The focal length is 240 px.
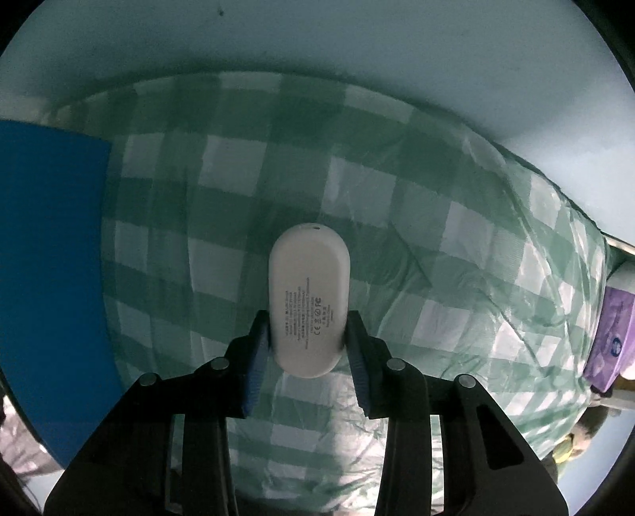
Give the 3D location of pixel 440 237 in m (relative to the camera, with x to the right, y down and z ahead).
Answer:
(0.071, -0.011, 0.120)

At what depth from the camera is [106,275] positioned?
0.462 ft

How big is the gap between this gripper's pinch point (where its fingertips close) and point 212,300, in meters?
0.06

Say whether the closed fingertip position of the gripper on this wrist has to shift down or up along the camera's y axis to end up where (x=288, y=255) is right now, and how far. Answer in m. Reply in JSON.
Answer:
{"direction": "up", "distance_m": 0.038}

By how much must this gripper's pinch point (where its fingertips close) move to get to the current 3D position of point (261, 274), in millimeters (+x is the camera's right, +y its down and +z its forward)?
(-27, -28, 1)

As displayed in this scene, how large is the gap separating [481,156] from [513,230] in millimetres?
51

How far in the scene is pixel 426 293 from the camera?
0.415 ft

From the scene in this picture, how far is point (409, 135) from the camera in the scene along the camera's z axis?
0.11 meters

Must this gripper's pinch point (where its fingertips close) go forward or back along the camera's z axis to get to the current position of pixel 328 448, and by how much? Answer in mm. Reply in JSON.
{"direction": "forward", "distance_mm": 24}

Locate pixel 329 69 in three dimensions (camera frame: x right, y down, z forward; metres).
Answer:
(0.011, -0.101, 0.102)

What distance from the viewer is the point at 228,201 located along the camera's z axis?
124mm

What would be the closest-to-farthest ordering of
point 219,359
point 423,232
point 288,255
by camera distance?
point 219,359 < point 288,255 < point 423,232

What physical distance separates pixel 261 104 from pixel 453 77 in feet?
0.37

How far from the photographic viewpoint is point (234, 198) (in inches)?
4.88

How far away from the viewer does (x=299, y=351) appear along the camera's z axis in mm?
109

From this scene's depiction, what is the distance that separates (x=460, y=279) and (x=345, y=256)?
77 mm

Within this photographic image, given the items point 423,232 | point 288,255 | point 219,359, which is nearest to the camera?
point 219,359

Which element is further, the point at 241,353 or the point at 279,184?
the point at 279,184

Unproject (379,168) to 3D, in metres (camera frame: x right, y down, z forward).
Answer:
(0.036, -0.046, 0.116)

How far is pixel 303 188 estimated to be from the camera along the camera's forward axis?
0.12 m

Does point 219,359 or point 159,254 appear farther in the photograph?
point 159,254

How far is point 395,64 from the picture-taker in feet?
0.32

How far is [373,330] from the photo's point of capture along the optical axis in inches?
5.21

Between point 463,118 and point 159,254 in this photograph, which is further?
point 159,254

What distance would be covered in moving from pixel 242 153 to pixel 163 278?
3.57 inches

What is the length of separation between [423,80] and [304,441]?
0.26 m

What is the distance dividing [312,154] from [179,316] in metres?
0.13
